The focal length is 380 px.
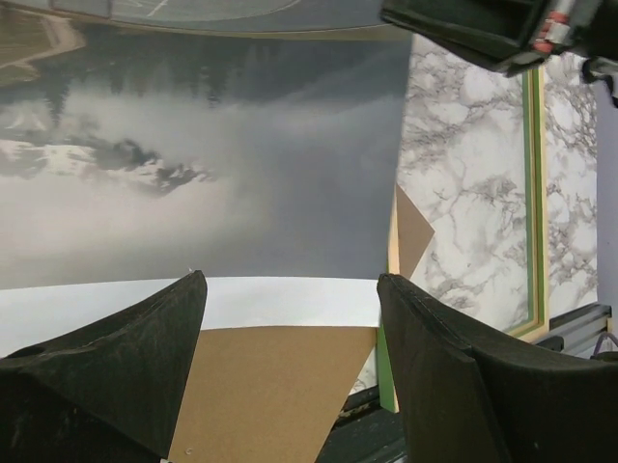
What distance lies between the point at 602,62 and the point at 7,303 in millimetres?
372

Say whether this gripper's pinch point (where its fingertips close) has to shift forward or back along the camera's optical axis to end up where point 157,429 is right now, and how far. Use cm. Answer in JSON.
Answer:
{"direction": "back", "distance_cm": 4.7}

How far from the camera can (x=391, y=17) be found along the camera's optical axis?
0.742 feet

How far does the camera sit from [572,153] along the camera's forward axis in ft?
2.083

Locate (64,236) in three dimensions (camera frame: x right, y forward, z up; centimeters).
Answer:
(-14.9, 22.5, 0.0)

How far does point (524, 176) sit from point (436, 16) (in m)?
0.403

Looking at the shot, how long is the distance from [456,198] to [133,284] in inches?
14.24

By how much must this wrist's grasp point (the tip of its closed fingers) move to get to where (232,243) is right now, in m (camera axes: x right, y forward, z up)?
(-0.053, 0.134, 0.013)

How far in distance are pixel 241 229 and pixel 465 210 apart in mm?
298

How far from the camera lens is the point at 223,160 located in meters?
0.279

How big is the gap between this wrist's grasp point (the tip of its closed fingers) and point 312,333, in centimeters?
19.1

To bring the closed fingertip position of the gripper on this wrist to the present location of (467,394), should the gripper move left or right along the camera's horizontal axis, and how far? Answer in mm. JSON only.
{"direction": "right", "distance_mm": 37}

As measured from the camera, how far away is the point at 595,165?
69.3 cm

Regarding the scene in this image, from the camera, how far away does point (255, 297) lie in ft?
0.965

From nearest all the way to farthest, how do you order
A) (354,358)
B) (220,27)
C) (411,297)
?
(411,297) < (220,27) < (354,358)

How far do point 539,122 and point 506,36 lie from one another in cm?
38.9

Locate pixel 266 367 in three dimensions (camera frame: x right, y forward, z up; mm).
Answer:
(-36, 304, -105)

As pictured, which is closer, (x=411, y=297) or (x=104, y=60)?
(x=411, y=297)

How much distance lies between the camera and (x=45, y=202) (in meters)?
0.220

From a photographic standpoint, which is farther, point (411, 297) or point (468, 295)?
point (468, 295)

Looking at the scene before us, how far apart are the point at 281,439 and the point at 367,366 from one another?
4.22 inches

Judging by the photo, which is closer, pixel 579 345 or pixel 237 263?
pixel 237 263

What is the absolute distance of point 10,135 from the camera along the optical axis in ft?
0.689

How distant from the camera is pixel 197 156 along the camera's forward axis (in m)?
0.269

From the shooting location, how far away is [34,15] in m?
0.215

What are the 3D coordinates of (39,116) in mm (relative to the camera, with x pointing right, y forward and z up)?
(-158, 217, 70)

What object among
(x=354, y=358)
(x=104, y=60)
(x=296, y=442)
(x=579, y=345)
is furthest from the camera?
(x=579, y=345)
